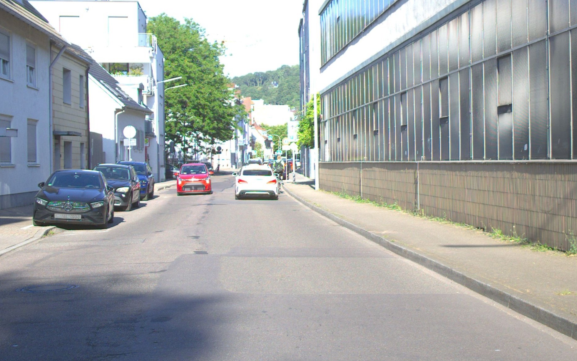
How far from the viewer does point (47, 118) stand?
38550 millimetres

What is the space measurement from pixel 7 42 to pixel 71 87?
10059 mm

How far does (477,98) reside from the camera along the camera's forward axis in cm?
2183

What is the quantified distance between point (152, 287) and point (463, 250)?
20.8ft

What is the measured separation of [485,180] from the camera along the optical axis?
68.5 ft

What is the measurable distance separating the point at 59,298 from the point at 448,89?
1385 centimetres

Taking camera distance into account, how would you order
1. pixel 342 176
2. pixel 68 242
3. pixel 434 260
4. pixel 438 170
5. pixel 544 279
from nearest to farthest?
pixel 544 279
pixel 434 260
pixel 68 242
pixel 438 170
pixel 342 176

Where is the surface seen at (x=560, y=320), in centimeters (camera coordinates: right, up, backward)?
(255, -130, -999)

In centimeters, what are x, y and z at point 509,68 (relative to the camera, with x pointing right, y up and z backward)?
(404, 203, -1952)

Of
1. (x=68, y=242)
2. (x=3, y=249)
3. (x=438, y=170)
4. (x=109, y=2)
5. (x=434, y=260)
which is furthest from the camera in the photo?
(x=109, y=2)

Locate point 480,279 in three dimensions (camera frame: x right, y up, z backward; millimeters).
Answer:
(2423, -1243, -13472)

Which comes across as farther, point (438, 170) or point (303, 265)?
point (438, 170)

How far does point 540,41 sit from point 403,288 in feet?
20.0

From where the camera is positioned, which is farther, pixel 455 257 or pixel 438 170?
pixel 438 170

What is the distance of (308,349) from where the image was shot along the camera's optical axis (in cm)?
889

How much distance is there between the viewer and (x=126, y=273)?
15.3 m

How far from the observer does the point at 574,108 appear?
15902 millimetres

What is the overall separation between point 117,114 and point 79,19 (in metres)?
19.6

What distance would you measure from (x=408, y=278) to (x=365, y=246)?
5714 mm

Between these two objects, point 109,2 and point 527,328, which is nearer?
point 527,328

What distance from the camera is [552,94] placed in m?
16.7

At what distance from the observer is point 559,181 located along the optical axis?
16263 millimetres

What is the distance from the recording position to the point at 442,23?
24969 millimetres
